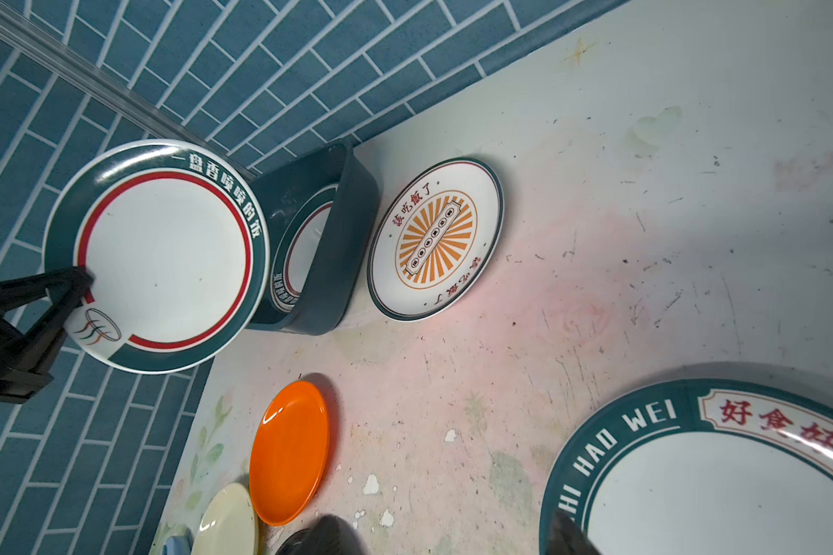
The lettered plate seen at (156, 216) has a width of 14.2 centimetres.
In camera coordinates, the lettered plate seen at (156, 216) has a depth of 29.8 centimetres.
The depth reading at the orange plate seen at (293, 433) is 43.6 centimetres.
